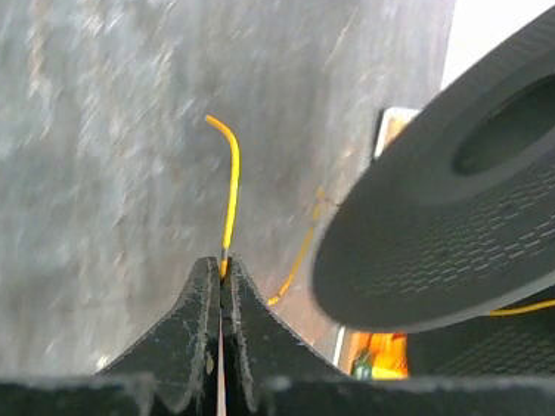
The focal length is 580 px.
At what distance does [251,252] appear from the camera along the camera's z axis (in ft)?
0.996

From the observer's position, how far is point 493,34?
725 millimetres

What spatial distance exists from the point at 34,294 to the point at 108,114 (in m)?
0.061

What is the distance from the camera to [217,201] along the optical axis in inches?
10.27

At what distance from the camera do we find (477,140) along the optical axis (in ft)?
0.787

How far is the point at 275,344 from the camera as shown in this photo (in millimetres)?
92

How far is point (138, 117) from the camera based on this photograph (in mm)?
197

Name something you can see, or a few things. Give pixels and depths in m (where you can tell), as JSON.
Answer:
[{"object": "cable", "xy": [232, 186]}, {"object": "spool", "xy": [526, 220], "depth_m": 0.159}]

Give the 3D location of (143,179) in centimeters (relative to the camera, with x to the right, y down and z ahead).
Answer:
(-4.9, -1.0, 20.7)

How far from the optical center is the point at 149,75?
7.82 inches

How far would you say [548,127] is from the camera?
0.775 ft

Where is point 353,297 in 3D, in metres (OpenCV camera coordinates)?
(0.025, 0.030, 0.198)

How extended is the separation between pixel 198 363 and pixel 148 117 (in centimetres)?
13.5

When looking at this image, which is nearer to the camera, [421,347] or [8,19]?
[8,19]

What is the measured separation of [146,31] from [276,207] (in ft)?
0.493

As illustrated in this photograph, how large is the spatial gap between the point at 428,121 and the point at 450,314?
0.451 feet

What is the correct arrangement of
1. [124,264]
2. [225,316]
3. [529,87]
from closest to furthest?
[225,316] < [124,264] < [529,87]

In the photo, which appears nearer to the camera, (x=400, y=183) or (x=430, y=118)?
(x=400, y=183)
